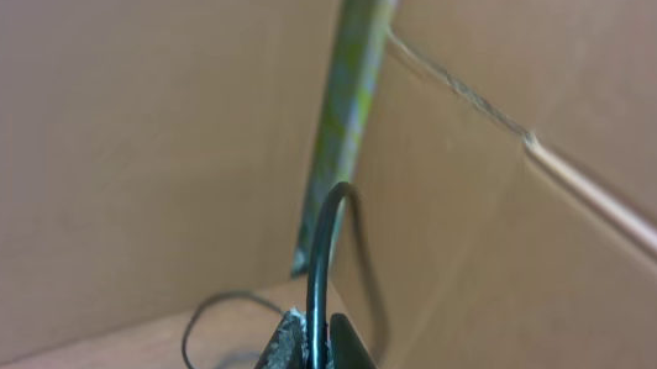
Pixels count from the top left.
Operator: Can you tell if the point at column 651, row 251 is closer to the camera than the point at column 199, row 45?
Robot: yep
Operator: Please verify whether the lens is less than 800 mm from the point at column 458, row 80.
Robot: yep
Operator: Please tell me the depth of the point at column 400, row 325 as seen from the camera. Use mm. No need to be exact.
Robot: approx. 549 mm
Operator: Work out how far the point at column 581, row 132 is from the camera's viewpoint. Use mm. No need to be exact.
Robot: approx. 290 mm
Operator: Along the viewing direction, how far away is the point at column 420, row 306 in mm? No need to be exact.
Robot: approx. 500 mm
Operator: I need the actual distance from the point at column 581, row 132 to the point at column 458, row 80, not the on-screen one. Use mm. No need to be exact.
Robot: approx. 126 mm
